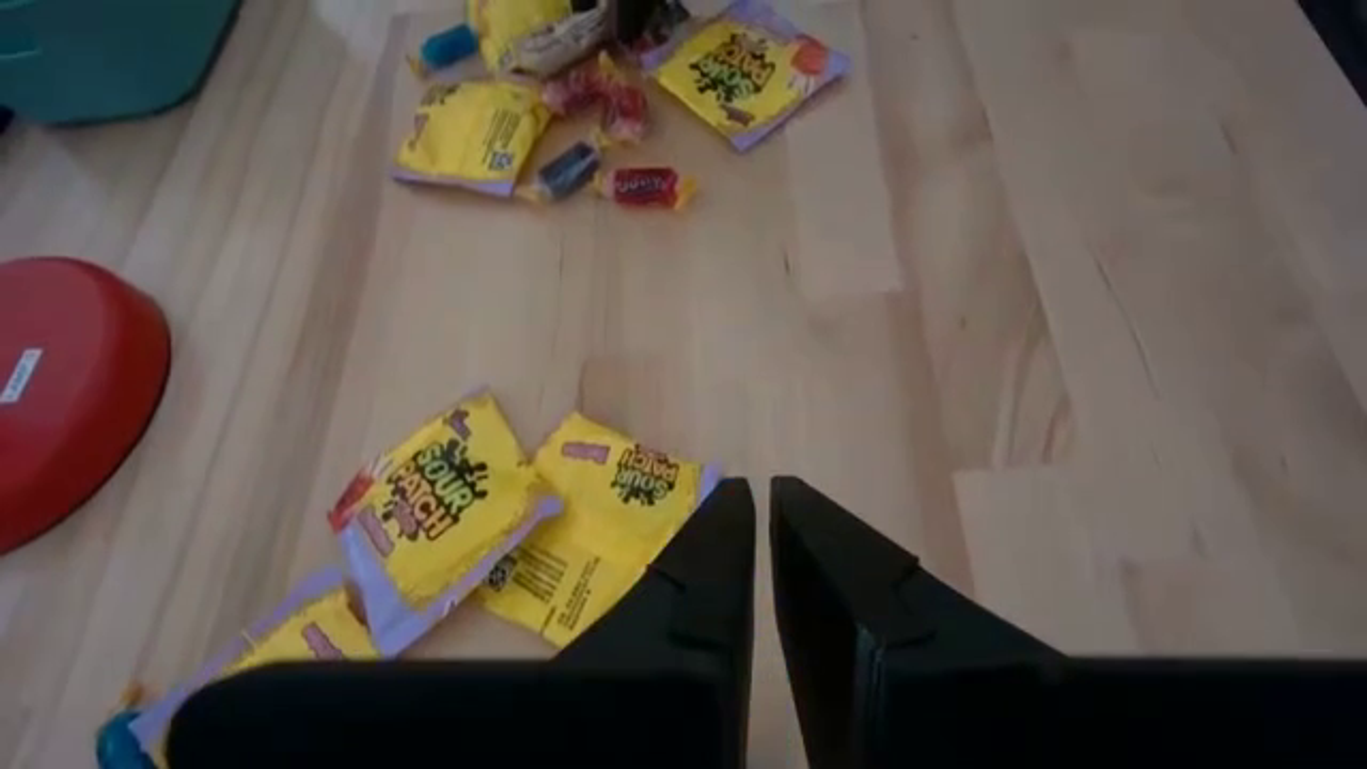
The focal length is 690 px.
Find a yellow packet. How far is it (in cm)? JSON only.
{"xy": [633, 490], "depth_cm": 24.5}
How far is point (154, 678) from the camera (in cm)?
25.4
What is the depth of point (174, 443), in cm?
30.2
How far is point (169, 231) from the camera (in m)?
0.36
